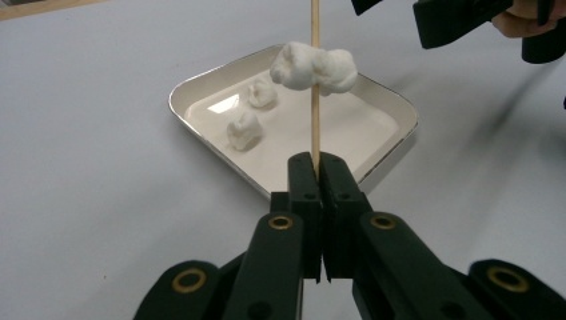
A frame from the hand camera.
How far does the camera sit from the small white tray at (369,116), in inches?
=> 9.6 in
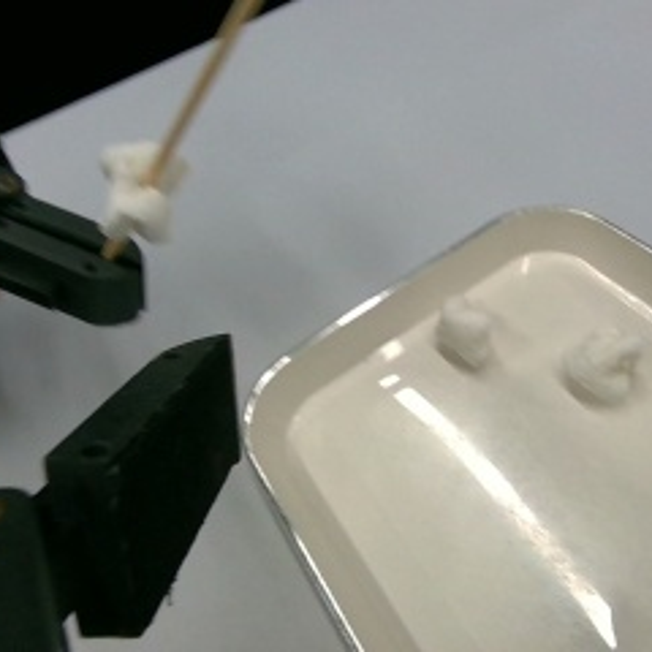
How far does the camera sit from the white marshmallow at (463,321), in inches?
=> 7.7 in
